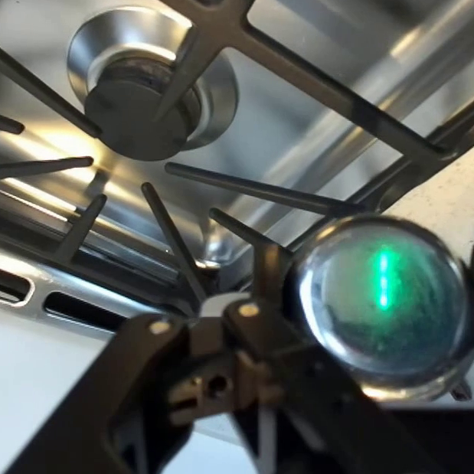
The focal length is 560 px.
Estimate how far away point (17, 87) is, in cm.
34.7
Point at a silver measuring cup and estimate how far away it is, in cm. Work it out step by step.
Pixel: (358, 321)
Endpoints: (321, 231), (461, 376)
Size in the image = sqrt((461 - 321)**2 + (376 - 231)**2) = 202 px
Actual size ~ 5.4 cm
Depth = focal length * actual size / size in the image = 560 * 5.4 / 202 = 15.0 cm
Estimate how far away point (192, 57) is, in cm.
27.7
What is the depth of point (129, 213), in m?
0.445
